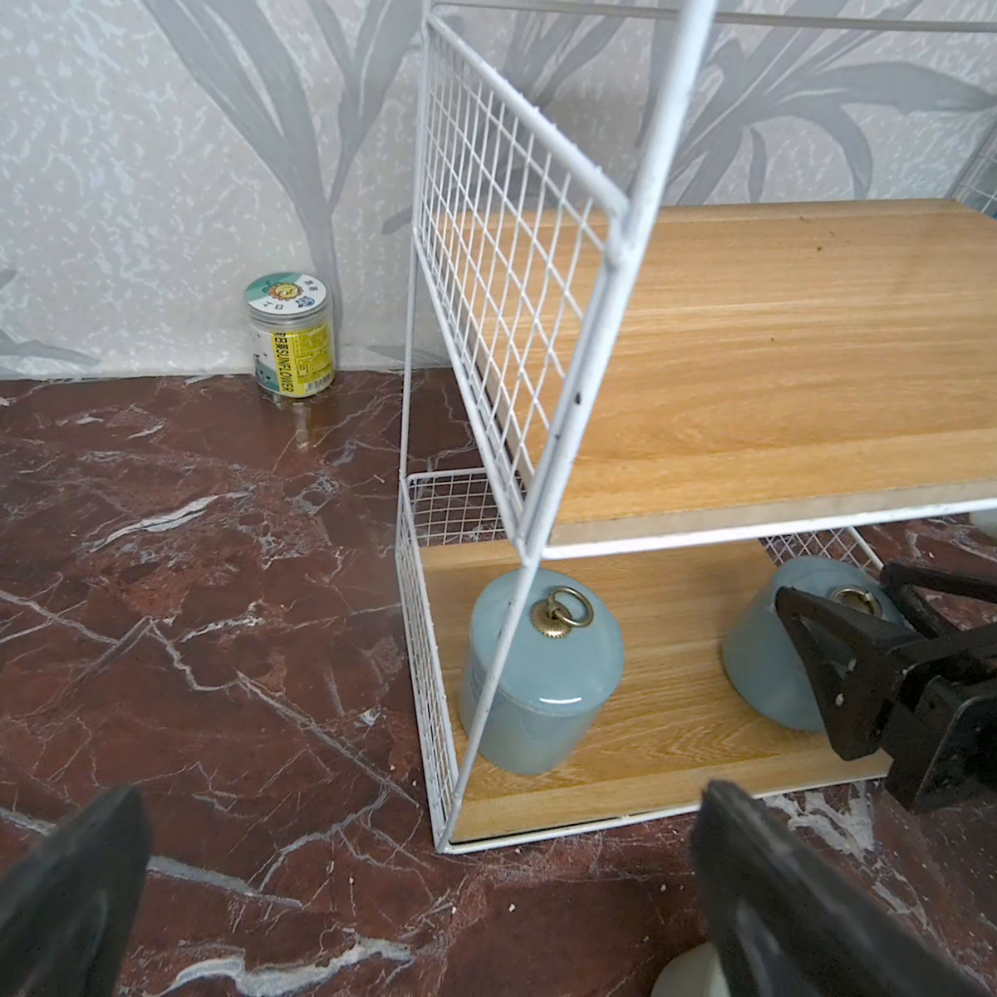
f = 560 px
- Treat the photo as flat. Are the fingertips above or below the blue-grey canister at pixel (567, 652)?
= below
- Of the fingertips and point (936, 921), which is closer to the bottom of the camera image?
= point (936, 921)
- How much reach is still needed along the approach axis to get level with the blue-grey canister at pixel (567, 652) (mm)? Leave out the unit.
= 152
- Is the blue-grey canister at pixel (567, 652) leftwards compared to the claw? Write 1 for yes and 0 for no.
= 0
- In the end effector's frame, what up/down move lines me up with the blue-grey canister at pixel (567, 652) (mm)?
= down 102
